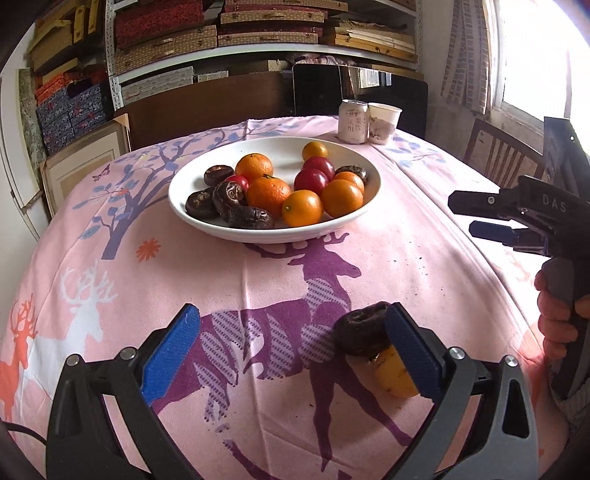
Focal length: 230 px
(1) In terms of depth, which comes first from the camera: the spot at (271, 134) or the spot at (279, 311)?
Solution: The spot at (279, 311).
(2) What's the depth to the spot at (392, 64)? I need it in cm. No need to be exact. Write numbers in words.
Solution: One hundred four centimetres.
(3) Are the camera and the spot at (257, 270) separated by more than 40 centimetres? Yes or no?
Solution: No.
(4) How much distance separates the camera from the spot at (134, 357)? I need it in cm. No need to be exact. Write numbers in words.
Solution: Six centimetres.
